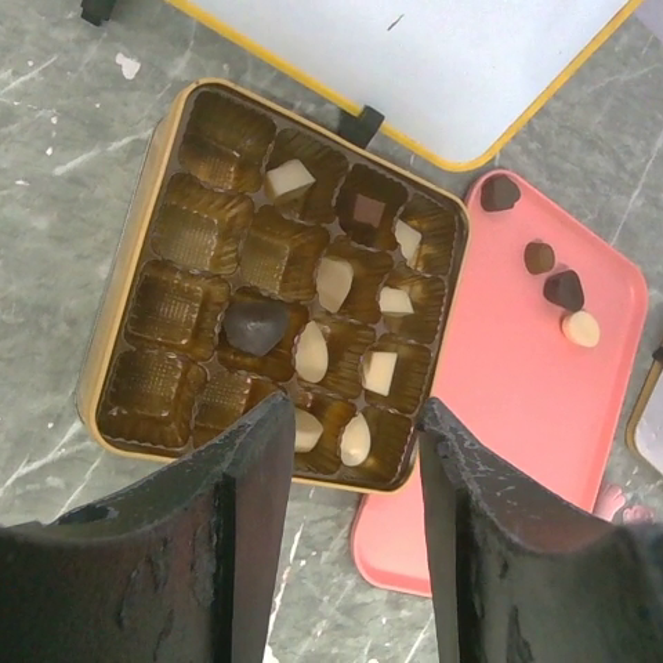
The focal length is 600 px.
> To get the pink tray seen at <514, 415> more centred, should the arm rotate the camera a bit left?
no
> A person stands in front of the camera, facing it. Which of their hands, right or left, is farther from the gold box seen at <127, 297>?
left
